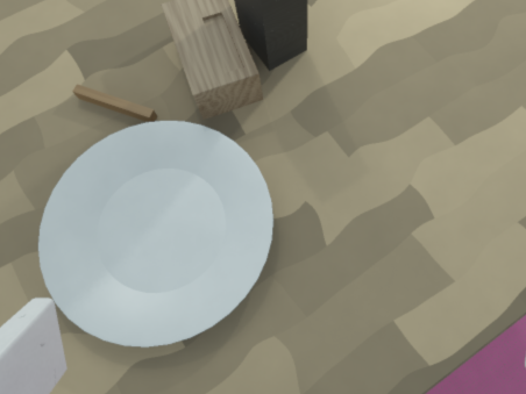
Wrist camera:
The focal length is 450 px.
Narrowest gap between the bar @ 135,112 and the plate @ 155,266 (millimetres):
9
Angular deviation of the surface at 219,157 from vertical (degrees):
73
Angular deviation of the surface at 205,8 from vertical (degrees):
90
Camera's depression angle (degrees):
71
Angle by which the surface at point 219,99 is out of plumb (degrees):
0
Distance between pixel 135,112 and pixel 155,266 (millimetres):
154
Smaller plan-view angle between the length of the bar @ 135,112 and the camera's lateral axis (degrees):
22
